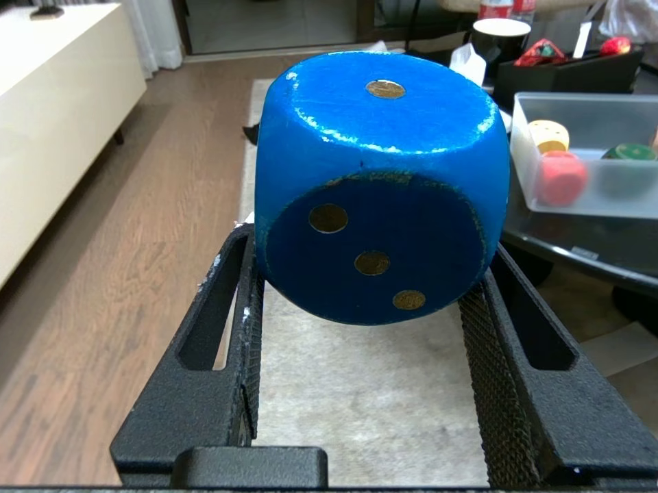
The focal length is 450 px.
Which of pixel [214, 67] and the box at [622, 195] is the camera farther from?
pixel [214, 67]
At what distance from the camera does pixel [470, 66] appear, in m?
0.646 meters
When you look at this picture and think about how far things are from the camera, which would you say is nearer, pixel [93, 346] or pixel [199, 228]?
pixel [93, 346]
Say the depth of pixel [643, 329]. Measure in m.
0.888 meters
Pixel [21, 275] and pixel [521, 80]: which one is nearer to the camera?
pixel [521, 80]
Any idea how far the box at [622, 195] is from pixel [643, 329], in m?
0.537 meters
